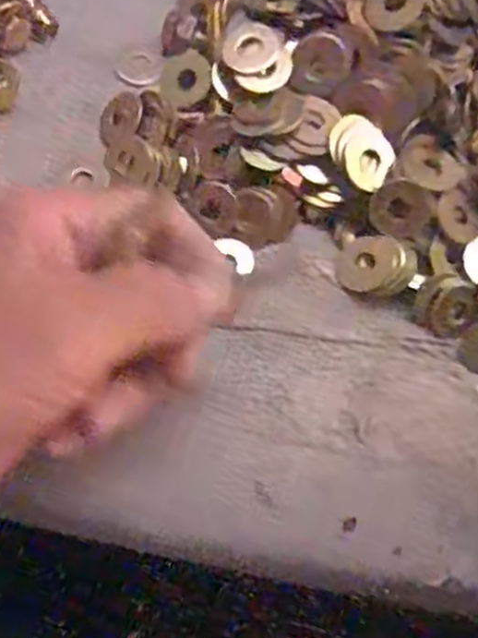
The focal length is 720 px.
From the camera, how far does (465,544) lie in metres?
0.26

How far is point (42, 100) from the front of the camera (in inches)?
11.53

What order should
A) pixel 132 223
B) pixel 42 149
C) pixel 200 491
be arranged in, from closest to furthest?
pixel 132 223 < pixel 200 491 < pixel 42 149

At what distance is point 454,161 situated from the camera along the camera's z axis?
11.03 inches

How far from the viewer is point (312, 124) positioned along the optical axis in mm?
273

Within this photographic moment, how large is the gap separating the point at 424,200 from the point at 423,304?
37 mm

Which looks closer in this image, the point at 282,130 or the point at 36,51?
the point at 282,130

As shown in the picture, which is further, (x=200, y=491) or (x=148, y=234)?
(x=200, y=491)

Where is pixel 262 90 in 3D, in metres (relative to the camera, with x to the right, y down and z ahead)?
(0.008, -0.082, 0.271)

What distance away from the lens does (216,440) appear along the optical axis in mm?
257

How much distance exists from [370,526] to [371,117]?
0.486ft

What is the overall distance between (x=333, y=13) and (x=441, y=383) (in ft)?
0.46

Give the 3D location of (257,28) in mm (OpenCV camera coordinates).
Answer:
(6, -106, 278)

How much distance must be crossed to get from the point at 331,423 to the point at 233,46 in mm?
142

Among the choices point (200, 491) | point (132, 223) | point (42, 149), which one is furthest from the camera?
point (42, 149)

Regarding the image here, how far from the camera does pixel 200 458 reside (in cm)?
25.5

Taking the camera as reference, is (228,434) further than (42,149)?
No

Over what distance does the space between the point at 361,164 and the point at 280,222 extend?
3.5cm

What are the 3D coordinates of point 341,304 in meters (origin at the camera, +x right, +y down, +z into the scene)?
(0.038, -0.005, 0.279)

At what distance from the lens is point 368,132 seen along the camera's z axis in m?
0.27

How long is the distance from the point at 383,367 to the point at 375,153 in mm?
78

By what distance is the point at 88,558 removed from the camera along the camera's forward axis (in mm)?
250

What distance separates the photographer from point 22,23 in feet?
0.97
